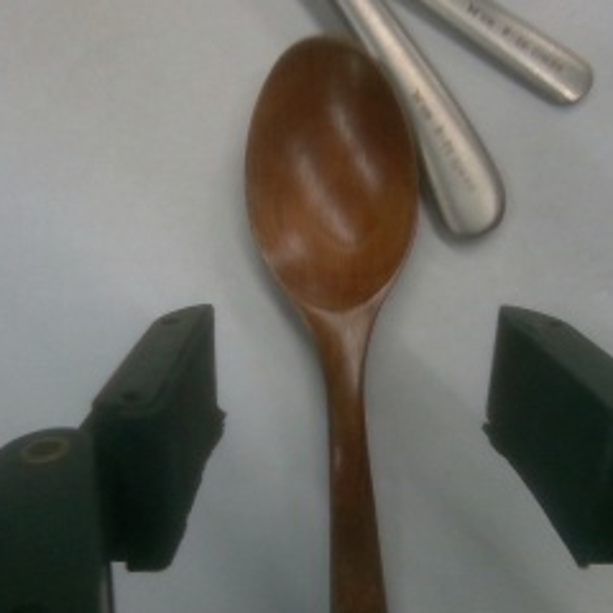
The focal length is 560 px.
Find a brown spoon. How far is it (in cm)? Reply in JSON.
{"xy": [333, 162], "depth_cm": 12.9}
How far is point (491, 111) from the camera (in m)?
0.147
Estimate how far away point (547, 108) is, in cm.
14.6
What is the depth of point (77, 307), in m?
0.144
